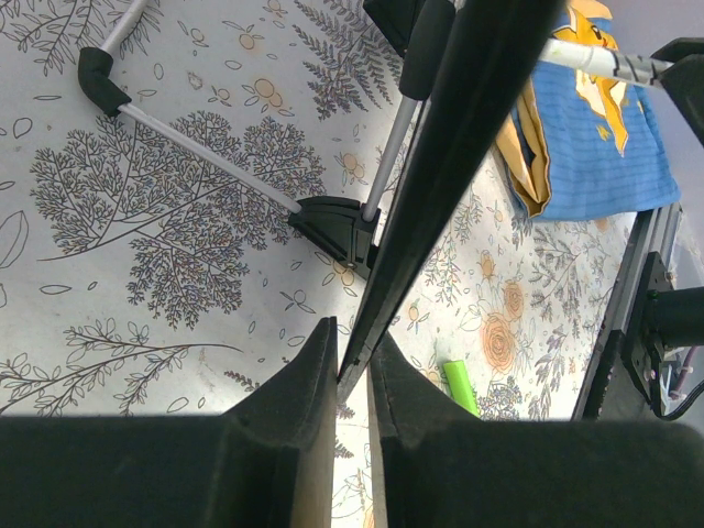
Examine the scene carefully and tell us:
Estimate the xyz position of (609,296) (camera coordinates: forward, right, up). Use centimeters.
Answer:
(47.8, 26.5, -3.3)

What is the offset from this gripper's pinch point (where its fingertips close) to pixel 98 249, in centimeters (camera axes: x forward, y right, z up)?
(2.3, -9.2, 2.6)

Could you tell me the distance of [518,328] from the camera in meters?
0.348

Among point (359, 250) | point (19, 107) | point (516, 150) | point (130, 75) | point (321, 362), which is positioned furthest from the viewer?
point (516, 150)

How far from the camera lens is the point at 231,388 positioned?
194 millimetres

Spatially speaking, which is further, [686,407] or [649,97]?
[649,97]

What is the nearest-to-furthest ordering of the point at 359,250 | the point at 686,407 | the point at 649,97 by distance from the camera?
the point at 359,250 → the point at 686,407 → the point at 649,97

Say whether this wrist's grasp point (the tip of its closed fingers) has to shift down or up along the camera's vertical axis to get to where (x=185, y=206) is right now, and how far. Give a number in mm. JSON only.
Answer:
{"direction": "up", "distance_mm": 44}

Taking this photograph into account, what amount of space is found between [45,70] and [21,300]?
84 millimetres

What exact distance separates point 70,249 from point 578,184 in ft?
1.393

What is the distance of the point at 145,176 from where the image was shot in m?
0.189

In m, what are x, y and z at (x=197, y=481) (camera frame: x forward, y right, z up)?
(0.031, -0.010, -0.014)

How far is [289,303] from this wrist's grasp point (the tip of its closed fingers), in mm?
78

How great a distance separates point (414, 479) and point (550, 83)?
18.13 inches

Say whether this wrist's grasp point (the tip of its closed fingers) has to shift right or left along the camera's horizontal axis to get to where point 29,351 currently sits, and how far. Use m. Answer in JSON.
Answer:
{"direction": "left", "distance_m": 0.105}

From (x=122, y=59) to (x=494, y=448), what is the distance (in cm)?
21.3

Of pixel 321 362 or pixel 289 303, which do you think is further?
pixel 289 303

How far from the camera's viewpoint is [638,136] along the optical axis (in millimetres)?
631

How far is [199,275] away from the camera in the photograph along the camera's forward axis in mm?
195

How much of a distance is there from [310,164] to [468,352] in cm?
15.5

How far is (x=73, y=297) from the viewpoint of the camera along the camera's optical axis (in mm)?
164

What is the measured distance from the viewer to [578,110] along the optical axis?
49.2 cm

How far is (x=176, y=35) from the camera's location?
0.211 metres

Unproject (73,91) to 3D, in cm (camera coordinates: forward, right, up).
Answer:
(17.7, -10.4, 6.4)

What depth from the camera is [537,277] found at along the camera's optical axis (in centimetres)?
38.2

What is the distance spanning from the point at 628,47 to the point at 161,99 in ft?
2.269

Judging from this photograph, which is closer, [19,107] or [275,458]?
[275,458]
